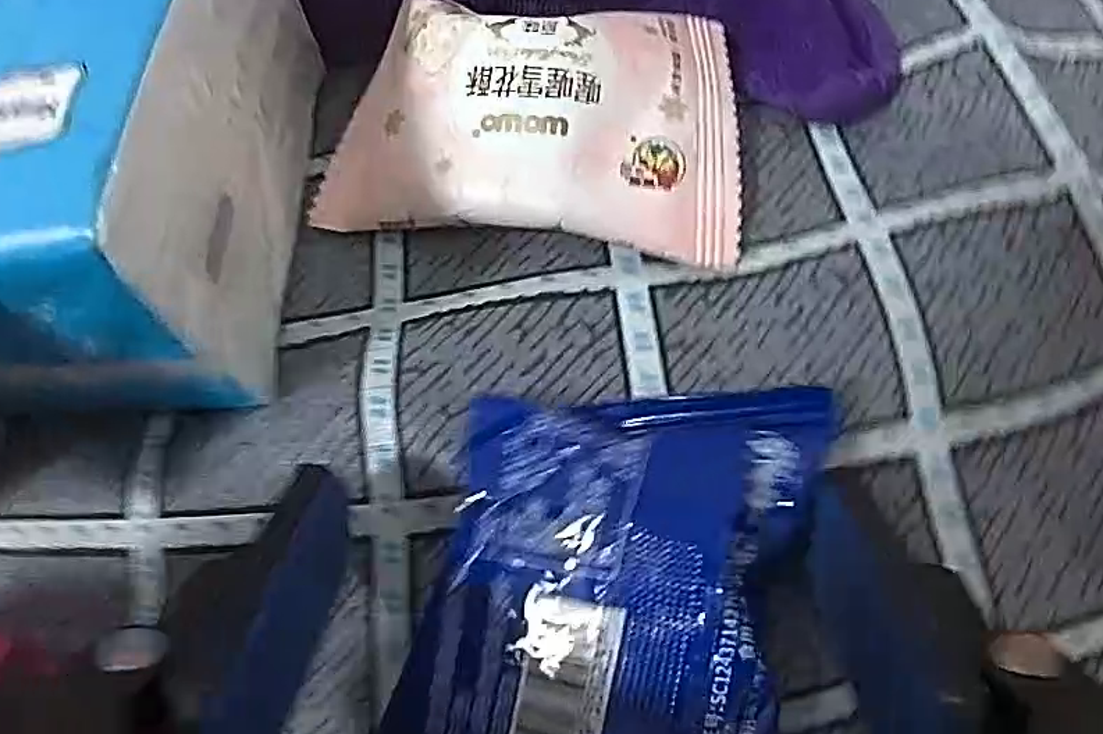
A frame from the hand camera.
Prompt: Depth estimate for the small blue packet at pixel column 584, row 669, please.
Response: 10 centimeters

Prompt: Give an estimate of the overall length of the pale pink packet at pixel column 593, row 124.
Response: 7 centimeters

